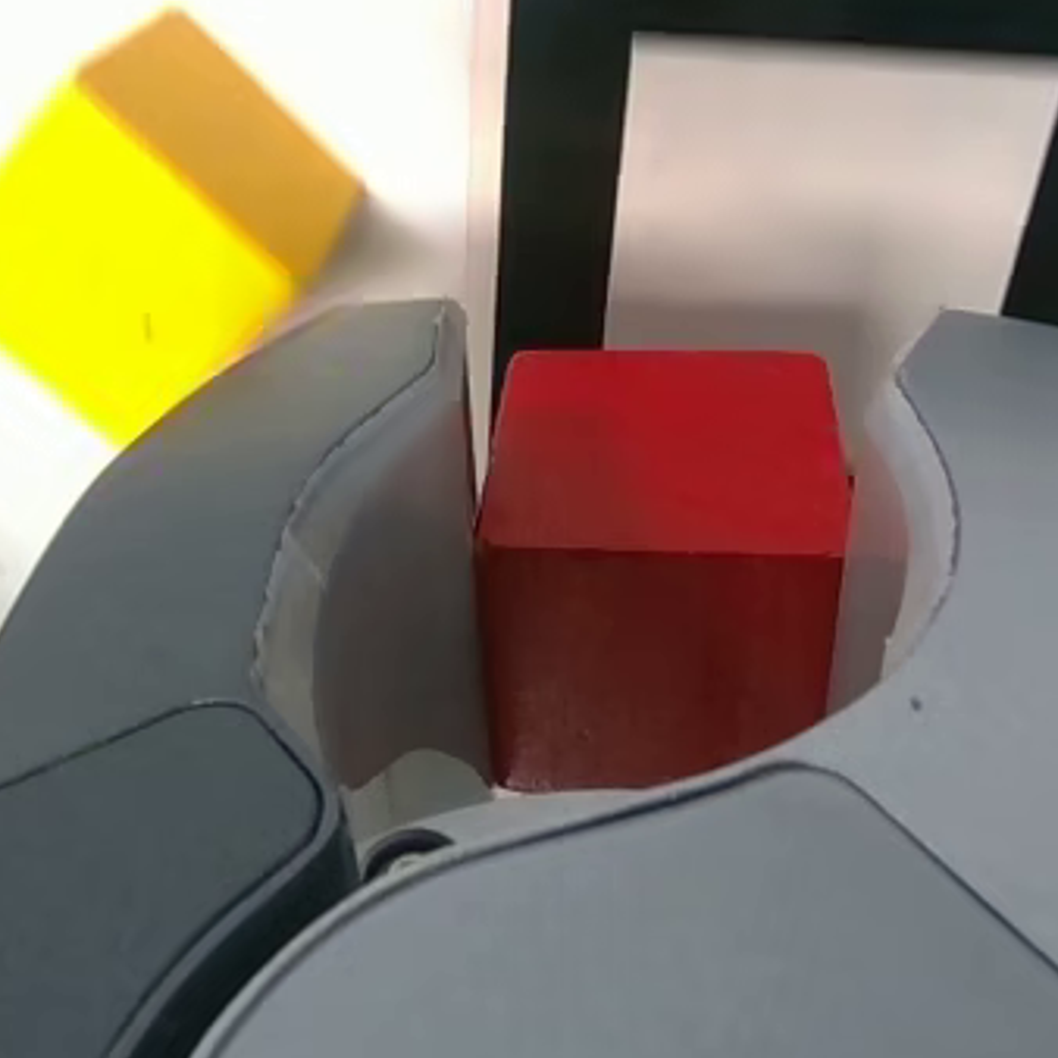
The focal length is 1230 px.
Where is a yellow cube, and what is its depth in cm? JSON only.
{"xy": [161, 208], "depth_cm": 15.5}
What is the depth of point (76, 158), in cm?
15.3
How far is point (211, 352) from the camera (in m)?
0.17
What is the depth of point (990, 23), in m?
0.17
